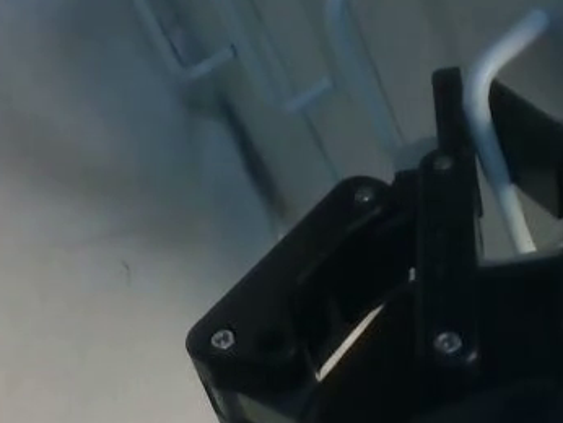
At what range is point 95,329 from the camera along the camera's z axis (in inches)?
20.62

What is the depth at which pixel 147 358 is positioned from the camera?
545 mm

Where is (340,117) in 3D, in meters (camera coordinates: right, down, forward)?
(0.024, -0.038, 0.408)

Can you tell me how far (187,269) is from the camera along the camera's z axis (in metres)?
0.538

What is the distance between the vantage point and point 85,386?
53.2cm

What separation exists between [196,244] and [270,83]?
128 mm

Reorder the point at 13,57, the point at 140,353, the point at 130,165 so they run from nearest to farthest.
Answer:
the point at 13,57 < the point at 130,165 < the point at 140,353

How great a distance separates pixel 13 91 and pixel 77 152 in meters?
0.042

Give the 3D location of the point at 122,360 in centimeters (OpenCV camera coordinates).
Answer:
(-8.5, 8.1, 53.8)

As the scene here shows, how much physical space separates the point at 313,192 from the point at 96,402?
0.168 meters

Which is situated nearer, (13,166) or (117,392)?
(13,166)

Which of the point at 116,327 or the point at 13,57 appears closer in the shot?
the point at 13,57

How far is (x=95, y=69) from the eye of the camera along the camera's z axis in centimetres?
47.8

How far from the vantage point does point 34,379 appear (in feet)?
1.692

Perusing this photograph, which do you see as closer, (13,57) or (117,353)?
(13,57)

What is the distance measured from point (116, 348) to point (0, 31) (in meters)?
0.176

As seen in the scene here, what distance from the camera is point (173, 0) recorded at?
18.66 inches

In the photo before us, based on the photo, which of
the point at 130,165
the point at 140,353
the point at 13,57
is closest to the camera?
the point at 13,57

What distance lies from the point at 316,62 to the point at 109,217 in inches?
6.53

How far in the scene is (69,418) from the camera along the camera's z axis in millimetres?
533

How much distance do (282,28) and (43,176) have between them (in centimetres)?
15.5

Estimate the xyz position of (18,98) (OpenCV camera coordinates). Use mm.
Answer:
(-119, -51, 466)

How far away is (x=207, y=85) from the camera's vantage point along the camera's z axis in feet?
1.669
